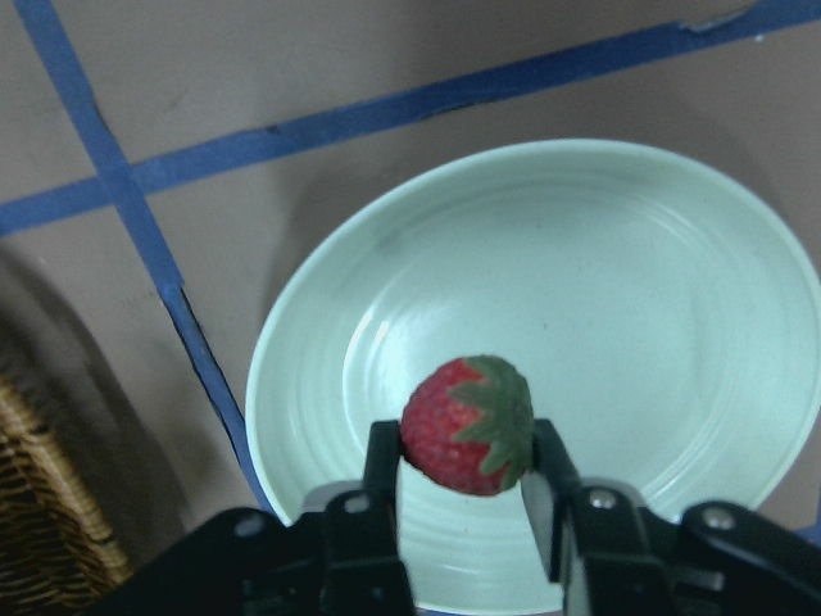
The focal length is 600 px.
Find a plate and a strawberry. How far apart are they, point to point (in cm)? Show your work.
Plate: pixel (648, 294), depth ≈ 20.9 cm
Strawberry: pixel (466, 429), depth ≈ 12.9 cm
Offset across the image ≈ 7.6 cm
Depth offset = 20.9 - 12.9 = 8.0 cm
Straight-line distance = sqrt(offset across the image^2 + depth offset^2) = sqrt(7.6^2 + 8.0^2) = 11.0 cm
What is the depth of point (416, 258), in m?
0.193
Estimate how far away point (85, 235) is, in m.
0.190
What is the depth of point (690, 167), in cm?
16.6
